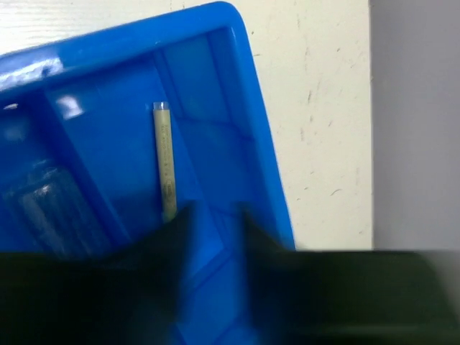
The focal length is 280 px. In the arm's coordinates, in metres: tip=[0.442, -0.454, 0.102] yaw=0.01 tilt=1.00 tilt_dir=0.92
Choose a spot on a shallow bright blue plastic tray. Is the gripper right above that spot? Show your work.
Shallow bright blue plastic tray: pixel (80, 183)
Spot straight below the gripper: (146, 186)
Gap right in the picture ≈ -0.047 m
Gap up in the picture ≈ 0.009 m
Picture right, in the arm's axes = (cos(yaw), sin(yaw)) = (cos(0.01), sin(0.01)) = (1.000, 0.010)
Picture up, in the arm's axes = (-sin(yaw), cos(yaw)) = (-0.010, 1.000)
Move = gap right × picture right + gap up × picture up = -0.047 × (1.000, 0.010) + 0.009 × (-0.010, 1.000) = (-0.047, 0.009) m
Goal = tip + move = (0.442, -0.454) + (-0.047, 0.009) = (0.395, -0.445) m
Length of the move = √((-0.047)² + 0.009²) = 0.048 m
Lined up (within 0.02 m)? 0.048 ≥ 0.02, so no
